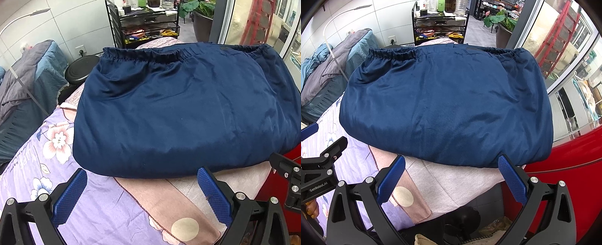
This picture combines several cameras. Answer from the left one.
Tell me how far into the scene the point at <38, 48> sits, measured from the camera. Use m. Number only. 0.782
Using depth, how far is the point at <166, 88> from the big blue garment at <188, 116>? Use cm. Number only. 6.9
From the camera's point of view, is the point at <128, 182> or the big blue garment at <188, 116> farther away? point at <128, 182>
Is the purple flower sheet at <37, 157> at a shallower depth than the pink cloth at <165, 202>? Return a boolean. false
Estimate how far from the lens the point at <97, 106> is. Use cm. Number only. 22.3
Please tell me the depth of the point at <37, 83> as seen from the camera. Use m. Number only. 0.650
